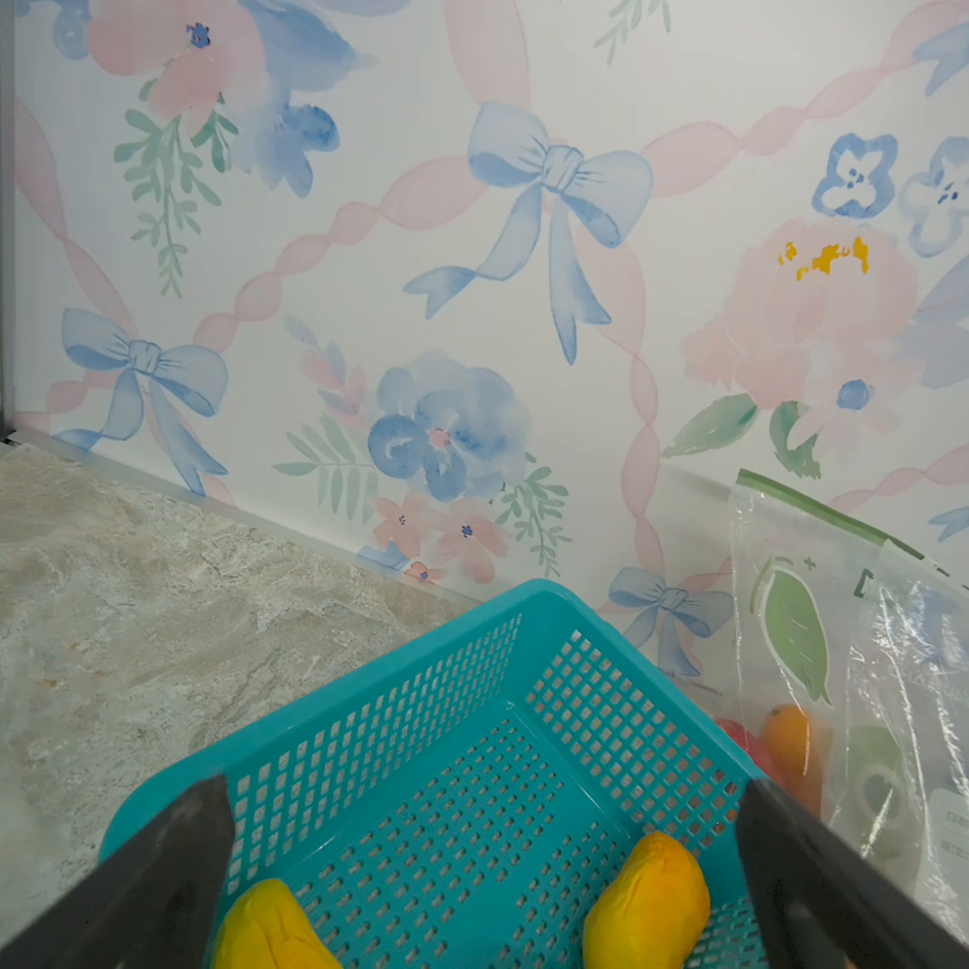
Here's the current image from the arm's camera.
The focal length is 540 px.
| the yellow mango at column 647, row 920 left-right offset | Right 9.7 centimeters |
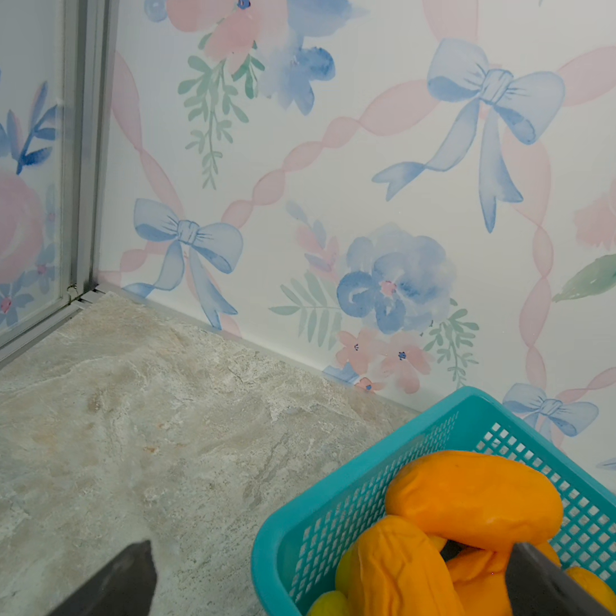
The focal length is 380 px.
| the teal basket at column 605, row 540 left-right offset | Right 27.7 centimeters |
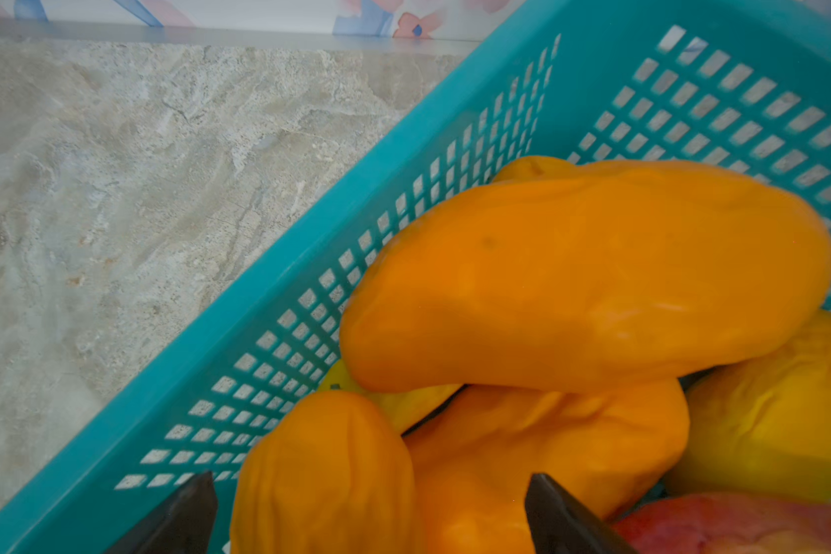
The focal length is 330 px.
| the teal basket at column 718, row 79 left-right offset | Right 15.7 centimeters |
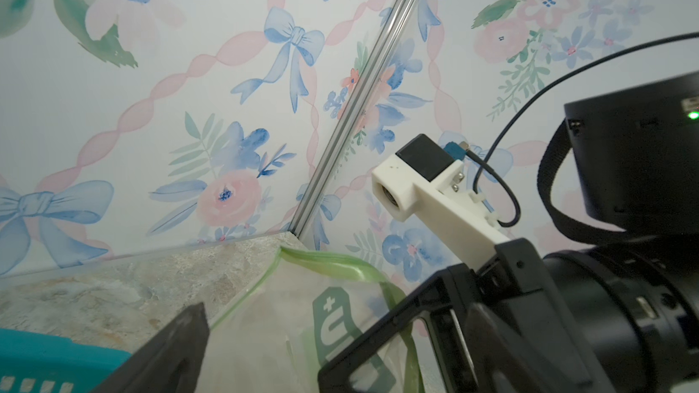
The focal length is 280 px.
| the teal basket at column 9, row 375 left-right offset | Left 20.7 centimeters |
